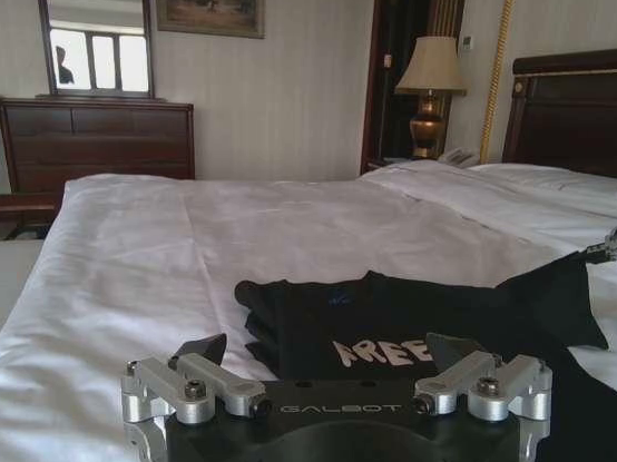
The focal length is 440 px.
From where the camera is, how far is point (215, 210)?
1211 mm

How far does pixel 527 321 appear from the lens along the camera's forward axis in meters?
0.65

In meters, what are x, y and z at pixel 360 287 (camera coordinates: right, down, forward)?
(0.091, 0.100, 0.771)

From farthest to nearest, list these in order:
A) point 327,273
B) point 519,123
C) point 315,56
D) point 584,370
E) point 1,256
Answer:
point 315,56
point 519,123
point 1,256
point 327,273
point 584,370

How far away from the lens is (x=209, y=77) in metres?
3.46

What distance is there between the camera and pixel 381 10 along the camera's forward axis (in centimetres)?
366.3

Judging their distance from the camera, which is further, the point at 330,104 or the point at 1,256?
the point at 330,104

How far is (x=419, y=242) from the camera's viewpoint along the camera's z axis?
3.465ft

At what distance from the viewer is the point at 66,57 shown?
303.8cm

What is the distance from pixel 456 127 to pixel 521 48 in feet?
2.05

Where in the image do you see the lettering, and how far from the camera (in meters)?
(382, 353), 0.585 meters

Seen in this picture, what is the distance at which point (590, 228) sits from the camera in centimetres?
106.0

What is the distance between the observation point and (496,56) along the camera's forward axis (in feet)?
8.23

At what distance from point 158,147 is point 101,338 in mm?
2638

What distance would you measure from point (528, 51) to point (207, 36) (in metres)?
2.26

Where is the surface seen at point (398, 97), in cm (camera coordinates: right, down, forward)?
(77.9, -116.1, 385.0)

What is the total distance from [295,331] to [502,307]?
339 millimetres

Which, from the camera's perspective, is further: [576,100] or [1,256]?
[576,100]
